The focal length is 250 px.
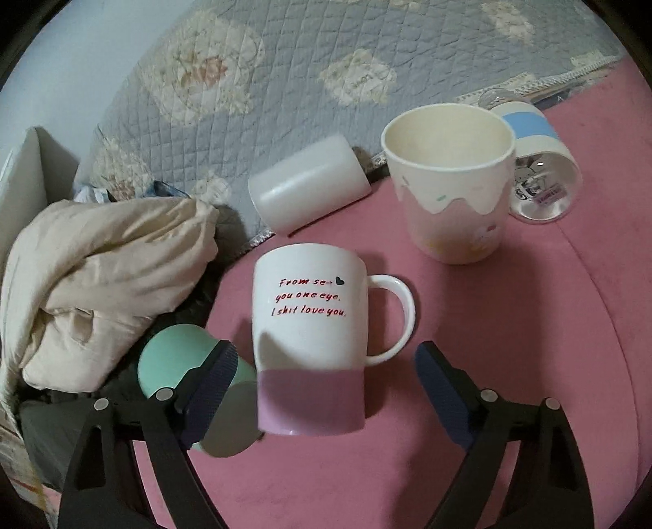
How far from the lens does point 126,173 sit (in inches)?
13.24

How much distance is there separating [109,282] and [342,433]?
0.284m

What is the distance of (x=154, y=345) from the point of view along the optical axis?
16.0 centimetres

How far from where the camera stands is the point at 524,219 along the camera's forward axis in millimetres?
155

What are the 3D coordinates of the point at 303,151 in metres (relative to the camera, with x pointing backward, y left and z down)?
(-0.229, 0.022, -0.123)

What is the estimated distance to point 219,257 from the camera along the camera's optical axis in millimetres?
347

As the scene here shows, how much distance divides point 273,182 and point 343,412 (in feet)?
0.667

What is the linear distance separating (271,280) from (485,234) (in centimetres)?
13.4

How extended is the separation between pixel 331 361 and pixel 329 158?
179 mm

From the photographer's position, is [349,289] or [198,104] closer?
[349,289]

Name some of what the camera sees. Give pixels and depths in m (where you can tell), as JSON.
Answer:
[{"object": "crumpled quilt", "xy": [102, 277]}, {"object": "plain white cup", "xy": [306, 187], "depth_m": 0.225}, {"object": "lettered mug", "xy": [310, 326], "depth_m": 0.126}, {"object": "pink bed", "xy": [489, 366], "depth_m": 0.125}, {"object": "blue-banded glass", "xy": [542, 179]}, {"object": "quilted cover", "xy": [285, 73], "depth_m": 0.256}]

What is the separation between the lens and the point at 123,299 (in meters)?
0.219

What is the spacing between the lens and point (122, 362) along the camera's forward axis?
0.220 metres

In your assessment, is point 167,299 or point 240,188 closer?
point 167,299

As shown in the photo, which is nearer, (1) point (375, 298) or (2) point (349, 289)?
(2) point (349, 289)

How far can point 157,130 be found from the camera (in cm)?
29.3

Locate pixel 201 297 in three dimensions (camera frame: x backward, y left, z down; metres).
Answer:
(-0.293, 0.159, 0.029)

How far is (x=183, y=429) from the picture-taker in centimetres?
5.8
